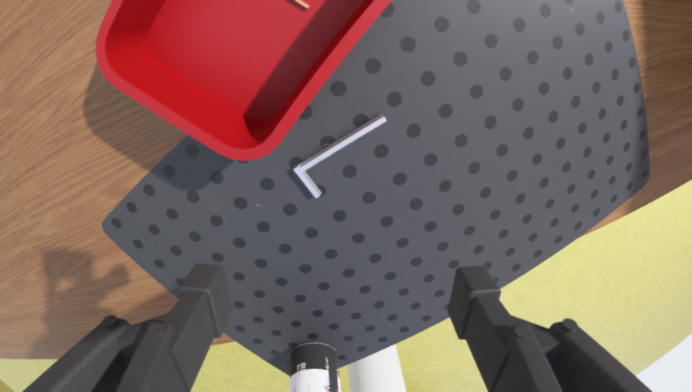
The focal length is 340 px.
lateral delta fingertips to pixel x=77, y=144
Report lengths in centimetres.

21.5 to the left

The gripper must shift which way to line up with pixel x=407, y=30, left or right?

right

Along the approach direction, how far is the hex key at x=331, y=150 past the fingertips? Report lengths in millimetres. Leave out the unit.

137

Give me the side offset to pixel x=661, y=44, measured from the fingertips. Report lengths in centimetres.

31.2 to the right

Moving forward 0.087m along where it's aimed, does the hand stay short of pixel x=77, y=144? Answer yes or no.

yes

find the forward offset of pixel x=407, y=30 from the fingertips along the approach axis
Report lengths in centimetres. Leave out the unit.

13.3

